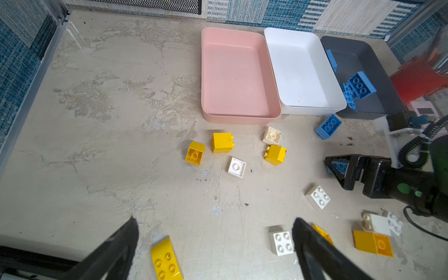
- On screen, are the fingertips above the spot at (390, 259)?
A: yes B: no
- A
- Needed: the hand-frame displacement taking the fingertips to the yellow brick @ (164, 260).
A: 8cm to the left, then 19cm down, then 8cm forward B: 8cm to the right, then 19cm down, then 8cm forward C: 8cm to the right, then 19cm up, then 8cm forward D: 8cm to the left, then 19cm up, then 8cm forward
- A
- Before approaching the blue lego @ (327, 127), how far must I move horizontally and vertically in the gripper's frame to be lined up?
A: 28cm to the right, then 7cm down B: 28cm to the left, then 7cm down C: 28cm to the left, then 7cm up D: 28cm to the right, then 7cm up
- A
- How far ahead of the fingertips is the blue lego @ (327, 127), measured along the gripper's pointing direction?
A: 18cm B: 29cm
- B
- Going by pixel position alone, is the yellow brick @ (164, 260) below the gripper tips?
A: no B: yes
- B
